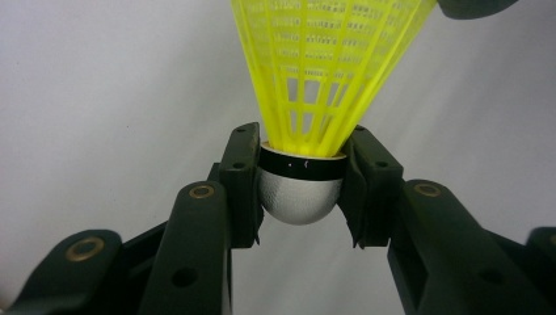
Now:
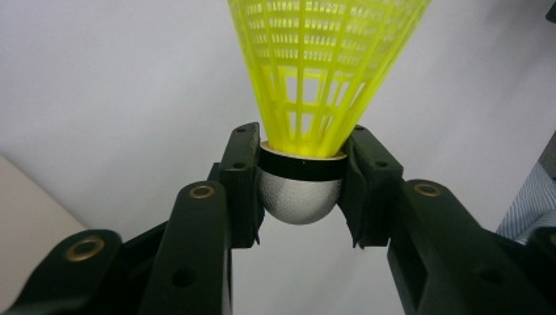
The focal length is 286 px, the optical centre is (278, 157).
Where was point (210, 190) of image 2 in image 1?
on the gripper
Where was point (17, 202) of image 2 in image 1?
out of view
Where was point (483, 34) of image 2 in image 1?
out of view
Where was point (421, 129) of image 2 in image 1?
[464, 61]
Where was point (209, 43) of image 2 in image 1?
out of view
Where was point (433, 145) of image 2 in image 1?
[484, 84]
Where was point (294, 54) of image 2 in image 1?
moved
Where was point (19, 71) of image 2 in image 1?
out of view
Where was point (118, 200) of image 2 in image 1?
[1, 214]
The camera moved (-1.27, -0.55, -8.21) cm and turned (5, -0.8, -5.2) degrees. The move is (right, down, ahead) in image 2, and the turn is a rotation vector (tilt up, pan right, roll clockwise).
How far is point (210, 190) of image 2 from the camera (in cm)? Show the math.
In image 1: it moves with the camera, so can't triangulate
Depth by eye ≈ 7.6 cm
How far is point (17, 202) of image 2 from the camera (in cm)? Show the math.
In image 1: out of view, so can't triangulate
Depth by eye ≈ 20.3 cm
